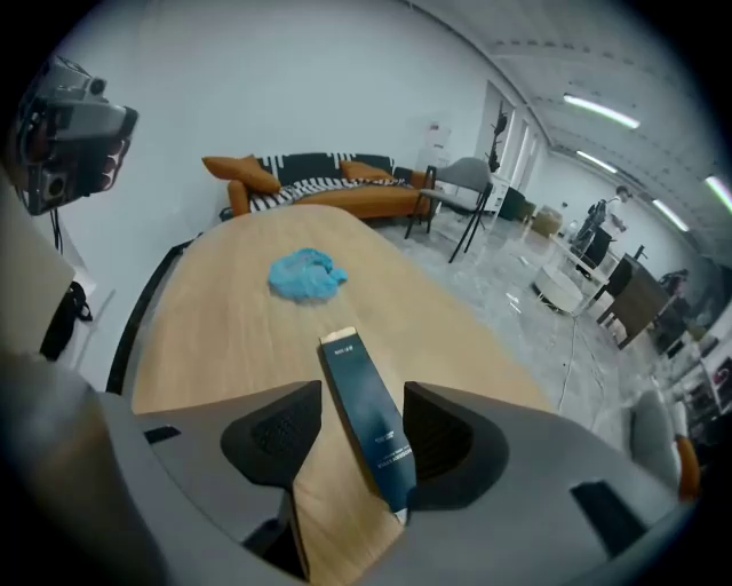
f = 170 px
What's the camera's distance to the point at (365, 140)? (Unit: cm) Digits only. 143.4
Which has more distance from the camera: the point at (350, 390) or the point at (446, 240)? point at (446, 240)
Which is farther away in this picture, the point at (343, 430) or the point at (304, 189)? point at (304, 189)
